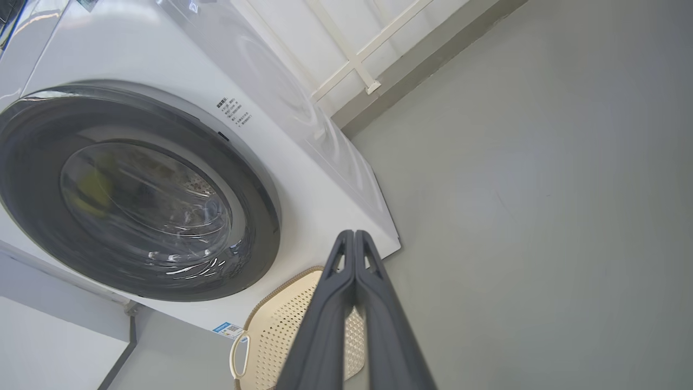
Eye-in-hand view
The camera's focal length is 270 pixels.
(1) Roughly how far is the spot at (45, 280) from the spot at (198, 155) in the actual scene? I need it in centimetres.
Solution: About 177.1 cm.
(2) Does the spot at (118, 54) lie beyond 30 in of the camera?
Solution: nope
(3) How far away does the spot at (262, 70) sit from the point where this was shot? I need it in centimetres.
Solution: The depth is 50.4 cm.
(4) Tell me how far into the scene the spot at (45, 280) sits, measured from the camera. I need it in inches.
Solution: About 53.2 in from the camera.
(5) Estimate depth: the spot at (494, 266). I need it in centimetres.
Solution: I'd estimate 47.6 cm.
